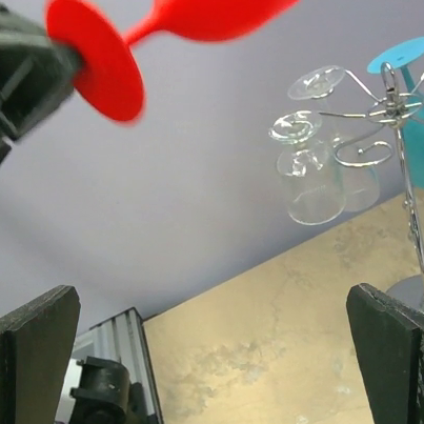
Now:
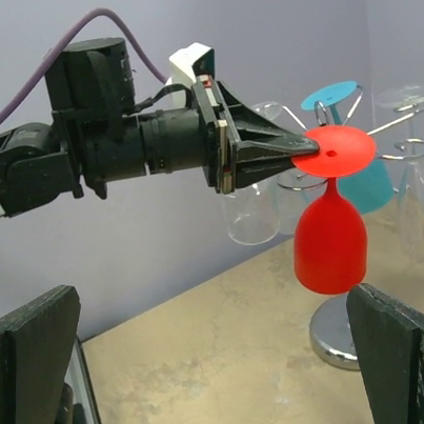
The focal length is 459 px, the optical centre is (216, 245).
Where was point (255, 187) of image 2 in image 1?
[315, 163]
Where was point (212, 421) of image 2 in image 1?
[269, 407]
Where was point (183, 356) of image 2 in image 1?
[242, 338]
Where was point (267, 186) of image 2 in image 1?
[329, 162]
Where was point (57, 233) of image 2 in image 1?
[116, 213]
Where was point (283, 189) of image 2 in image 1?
[343, 164]
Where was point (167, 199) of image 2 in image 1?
[226, 176]
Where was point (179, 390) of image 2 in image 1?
[237, 374]
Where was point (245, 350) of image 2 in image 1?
[306, 335]
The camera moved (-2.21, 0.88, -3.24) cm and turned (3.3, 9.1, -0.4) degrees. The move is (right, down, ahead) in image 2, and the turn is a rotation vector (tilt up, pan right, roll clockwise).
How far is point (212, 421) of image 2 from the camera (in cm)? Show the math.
In image 1: (269, 407)
Lens distortion: small
Corrected for the turn = (269, 407) rotated by (-3.3, -9.1, 0.4) degrees = (195, 437)
Shift in x = 195 − 212 = -17 px
Pixels from centre = 195 − 216 = -21 px
Depth = (focal length × move right − pixels from centre × move ahead) ÷ shift = (459 × (-2.21) − (-21) × (-3.24)) ÷ (-17) = (-1014.39 − 68.04) ÷ (-17) = -1082.43 ÷ (-17) = 63.7 cm
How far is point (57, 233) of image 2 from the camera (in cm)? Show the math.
In image 1: (116, 213)
Lens distortion: small
Corrected for the turn = (116, 213) rotated by (-3.3, -9.1, 0.4) degrees = (37, 238)
Shift in x = 37 − 57 = -20 px
Pixels from centre = 37 − 216 = -179 px
Depth = (focal length × move right − pixels from centre × move ahead) ÷ shift = (459 × (-2.21) − (-179) × (-3.24)) ÷ (-20) = (-1014.39 − 579.96) ÷ (-20) = -1594.35 ÷ (-20) = 79.7 cm
